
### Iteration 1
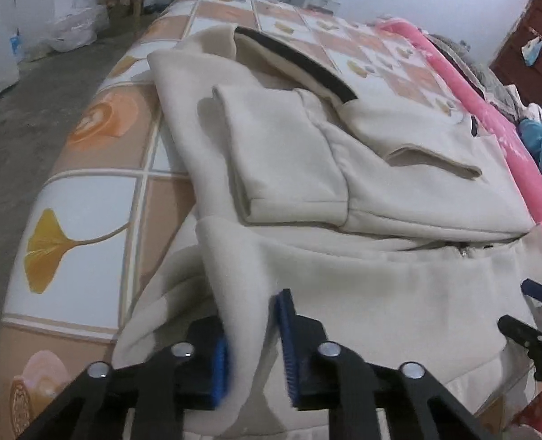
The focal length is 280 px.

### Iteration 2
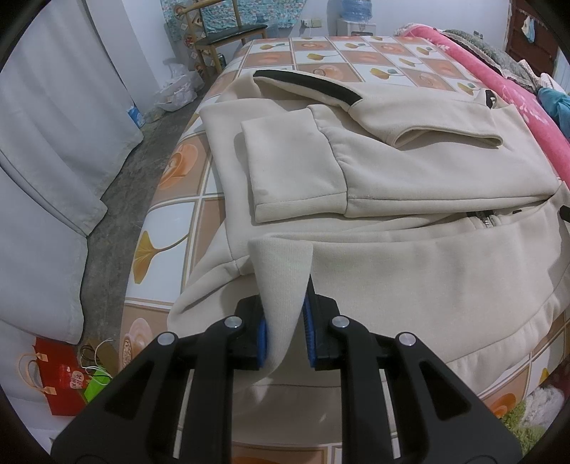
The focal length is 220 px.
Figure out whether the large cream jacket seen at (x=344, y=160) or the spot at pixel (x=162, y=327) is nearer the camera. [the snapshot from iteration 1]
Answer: The spot at pixel (x=162, y=327)
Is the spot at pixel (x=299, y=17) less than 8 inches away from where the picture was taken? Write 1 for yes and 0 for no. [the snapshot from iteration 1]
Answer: 0
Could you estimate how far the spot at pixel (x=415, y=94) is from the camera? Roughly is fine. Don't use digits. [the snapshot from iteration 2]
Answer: Seven inches
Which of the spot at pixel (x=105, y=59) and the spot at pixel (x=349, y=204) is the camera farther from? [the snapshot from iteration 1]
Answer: The spot at pixel (x=105, y=59)
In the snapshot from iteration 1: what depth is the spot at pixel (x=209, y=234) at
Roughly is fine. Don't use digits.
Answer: Four inches
